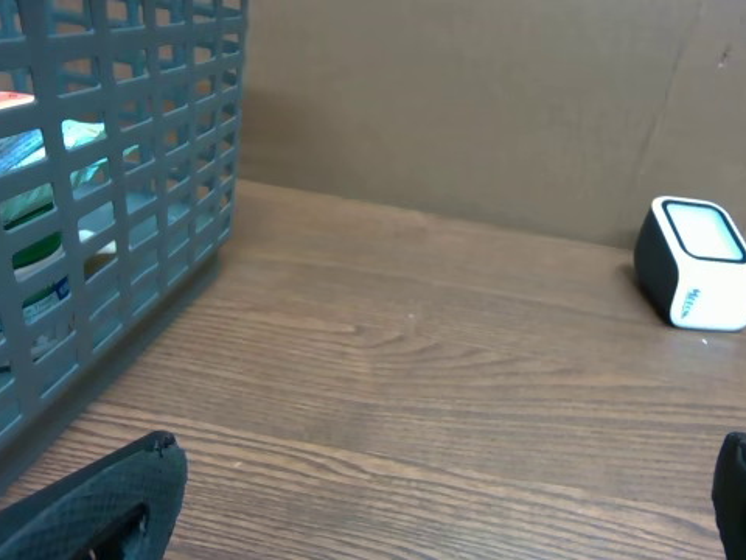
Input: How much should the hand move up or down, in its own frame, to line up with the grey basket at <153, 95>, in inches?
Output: 1.7 in up
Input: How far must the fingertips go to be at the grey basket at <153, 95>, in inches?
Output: Around 10.2 in
